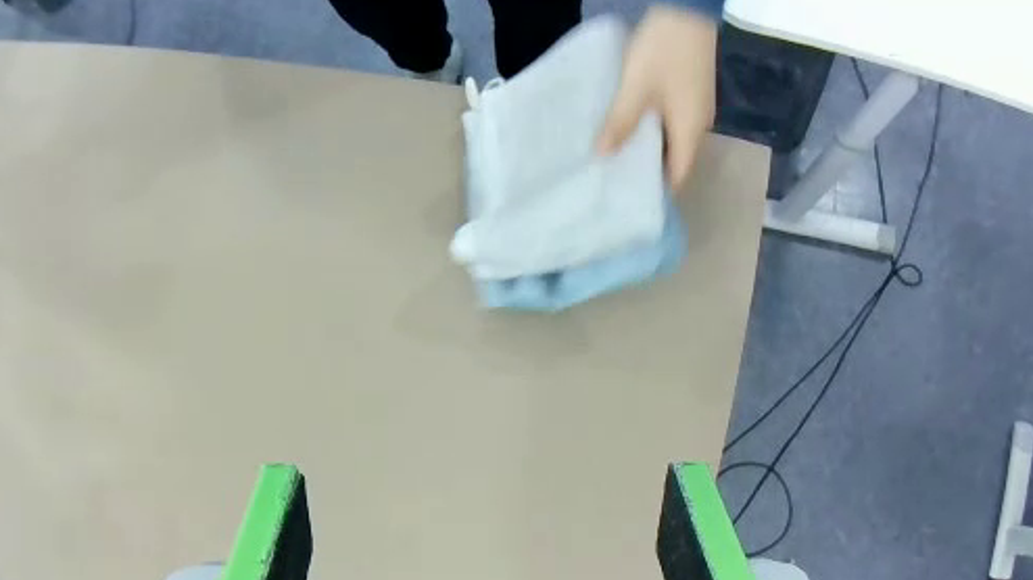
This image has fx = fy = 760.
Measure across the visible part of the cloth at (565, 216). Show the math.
True size ≈ 19.4 cm
Edges: (518, 78), (592, 295)
Apparent size = √((592 − 518)² + (295 − 78)²) = 229 px
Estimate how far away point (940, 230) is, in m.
1.446
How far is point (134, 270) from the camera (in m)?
0.698
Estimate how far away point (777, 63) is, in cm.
127.7
